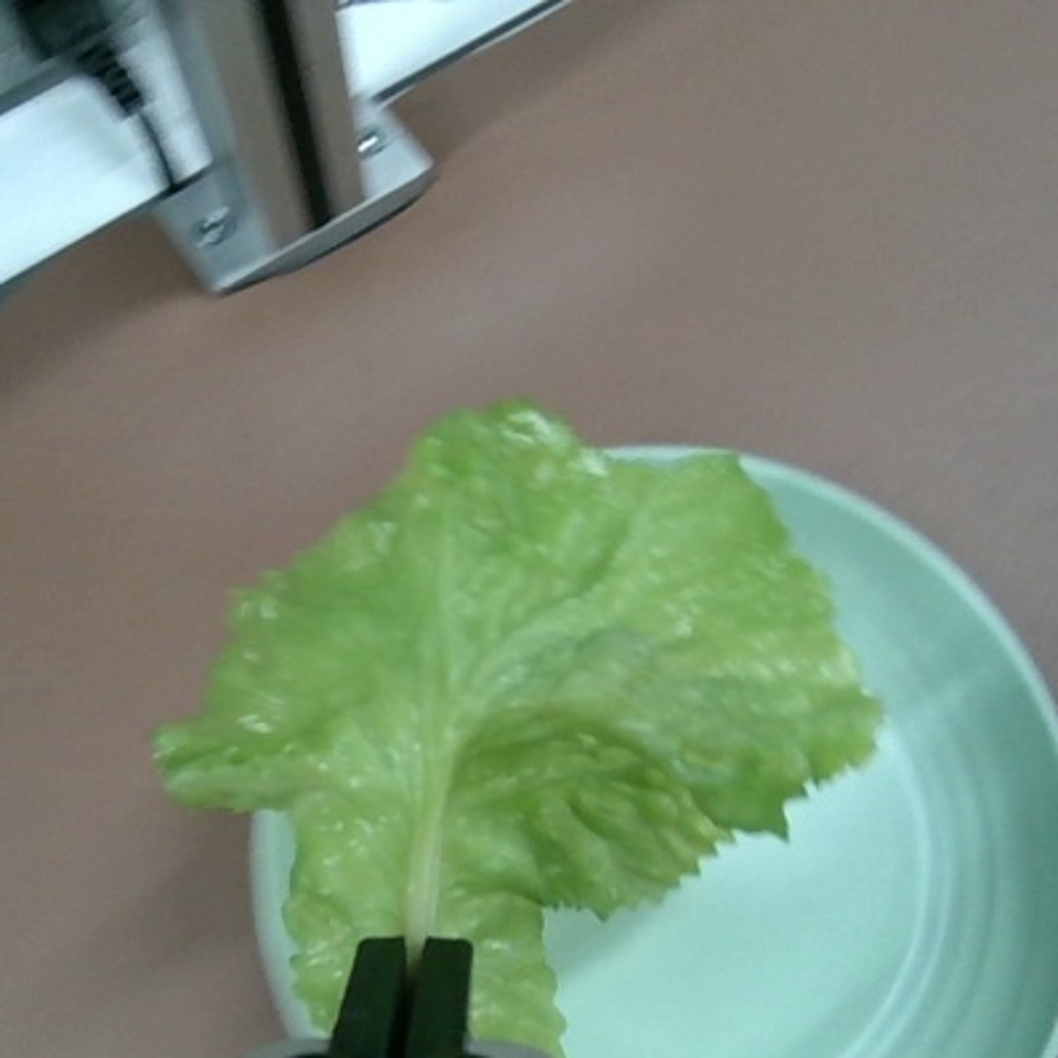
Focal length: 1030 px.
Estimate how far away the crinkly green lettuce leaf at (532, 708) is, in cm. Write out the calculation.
True size ≈ 11.7 cm
Endpoints: (287, 921), (769, 503)
Size in the image = √((769 − 287)² + (921 − 503)²) = 638 px
Depth = focal length × true size ÷ size in the image = 1030 × 11.7 ÷ 638 = 18.9 cm
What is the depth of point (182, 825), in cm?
27.5
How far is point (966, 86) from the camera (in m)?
0.34
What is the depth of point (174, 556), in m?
0.30
